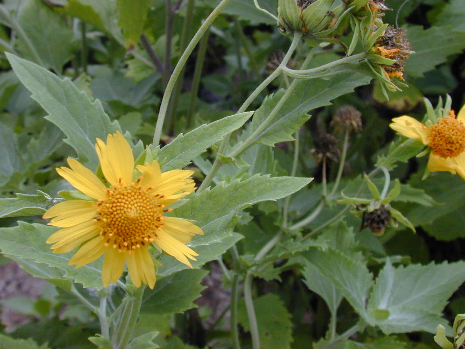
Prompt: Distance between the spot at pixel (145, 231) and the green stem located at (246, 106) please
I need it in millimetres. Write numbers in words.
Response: fifty-two millimetres

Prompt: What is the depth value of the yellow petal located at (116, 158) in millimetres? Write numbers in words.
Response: one hundred ninety-five millimetres

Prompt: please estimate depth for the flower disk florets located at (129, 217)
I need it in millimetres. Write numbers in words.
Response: one hundred ninety-five millimetres

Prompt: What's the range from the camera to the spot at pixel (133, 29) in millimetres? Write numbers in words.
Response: three hundred thirteen millimetres

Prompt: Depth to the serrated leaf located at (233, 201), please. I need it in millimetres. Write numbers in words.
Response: two hundred six millimetres

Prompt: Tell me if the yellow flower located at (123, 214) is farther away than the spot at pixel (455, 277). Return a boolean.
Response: false

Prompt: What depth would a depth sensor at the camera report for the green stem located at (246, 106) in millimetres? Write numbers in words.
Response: two hundred fifteen millimetres

